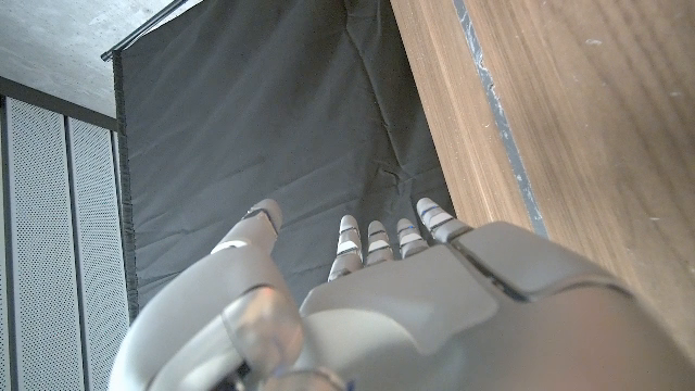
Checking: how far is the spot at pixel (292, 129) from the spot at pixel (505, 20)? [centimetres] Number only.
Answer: 47.9
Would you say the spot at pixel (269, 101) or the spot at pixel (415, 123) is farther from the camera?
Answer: spot at pixel (269, 101)
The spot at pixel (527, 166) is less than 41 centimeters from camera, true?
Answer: Yes.
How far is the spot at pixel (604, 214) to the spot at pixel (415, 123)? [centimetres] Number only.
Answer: 40.7
